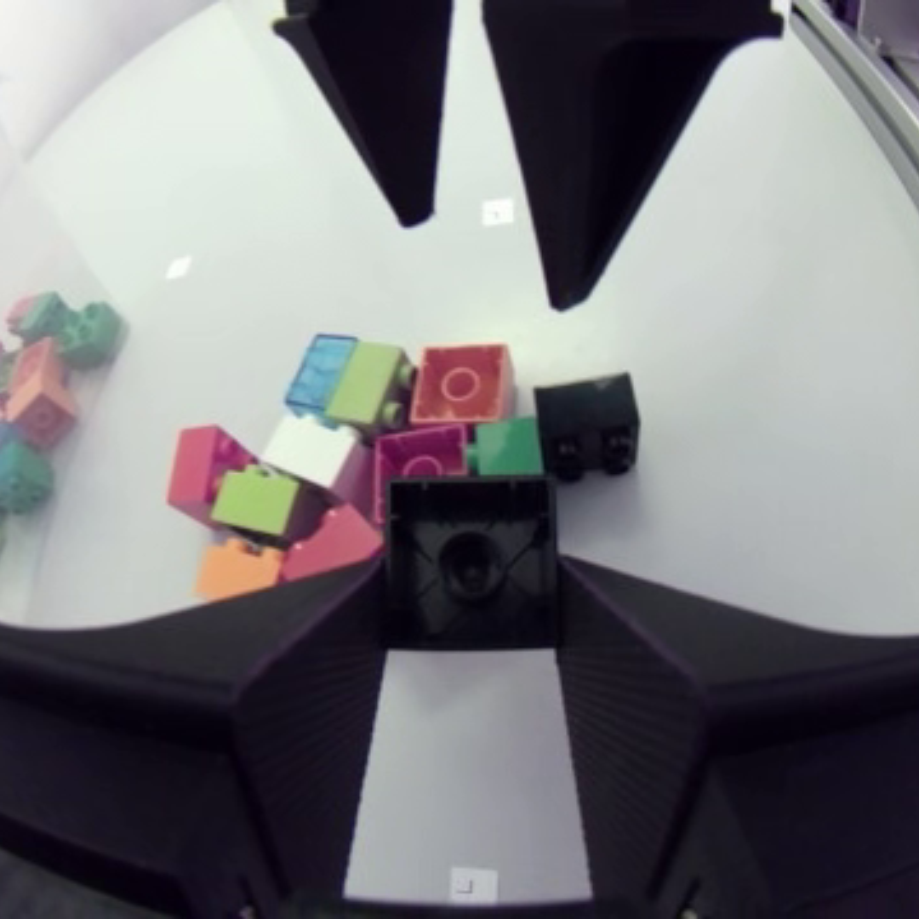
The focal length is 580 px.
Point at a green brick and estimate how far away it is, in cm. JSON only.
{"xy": [506, 450], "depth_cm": 17.5}
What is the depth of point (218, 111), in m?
0.42
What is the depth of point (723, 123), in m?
0.27
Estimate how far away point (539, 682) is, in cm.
16.8
